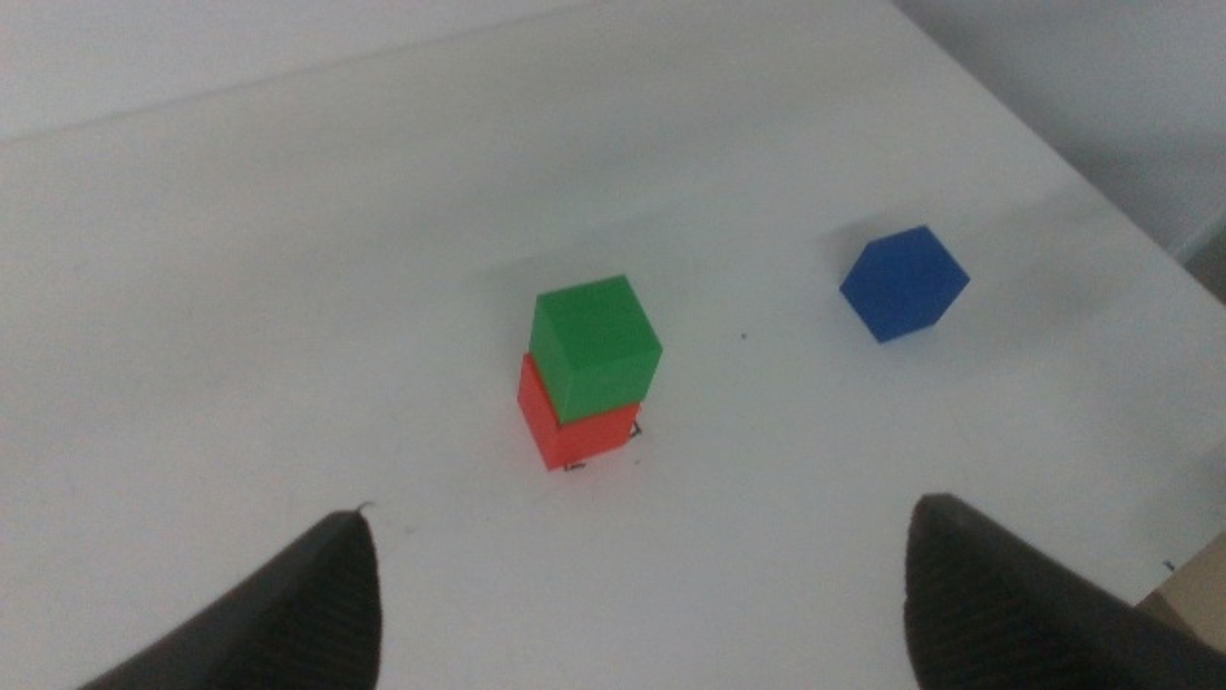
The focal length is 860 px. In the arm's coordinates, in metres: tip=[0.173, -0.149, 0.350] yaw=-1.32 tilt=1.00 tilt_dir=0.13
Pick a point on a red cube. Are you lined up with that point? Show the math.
Red cube: pixel (594, 434)
Going straight down, the gripper lands: below the image
Gap right in the image ≈ 0.036 m
Gap up in the image ≈ 0.187 m
Image right, in the arm's axes = (cos(yaw), sin(yaw)) = (cos(-1.32), sin(-1.32)) = (0.248, -0.969)
Image up, in the arm's axes = (-sin(yaw), cos(yaw)) = (0.969, 0.248)
Move = gap right · image right + gap up · image up = 0.036 · (0.248, -0.969) + 0.187 · (0.969, 0.248) = (0.190, 0.011) m
Goal = tip + move = (0.173, -0.149) + (0.190, 0.011) = (0.363, -0.138) m
Distance to move = √(0.190² + 0.011²) = 0.190 m
Lined up (within 0.02 m)? 0.190 ≥ 0.02, so no
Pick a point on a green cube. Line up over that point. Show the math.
Green cube: pixel (594, 345)
Going straight down, the gripper lands: below the image
Gap right in the image ≈ 0.026 m
Gap up in the image ≈ 0.194 m
Image right, in the arm's axes = (cos(yaw), sin(yaw)) = (cos(-1.32), sin(-1.32)) = (0.248, -0.969)
Image up, in the arm's axes = (-sin(yaw), cos(yaw)) = (0.969, 0.248)
Move = gap right · image right + gap up · image up = 0.026 · (0.248, -0.969) + 0.194 · (0.969, 0.248) = (0.194, 0.023) m
Goal = tip + move = (0.173, -0.149) + (0.194, 0.023) = (0.367, -0.126) m
Distance to move = √(0.194² + 0.023²) = 0.195 m
Lined up before moving (within 0.02 m)? 0.195 ≥ 0.02, so no
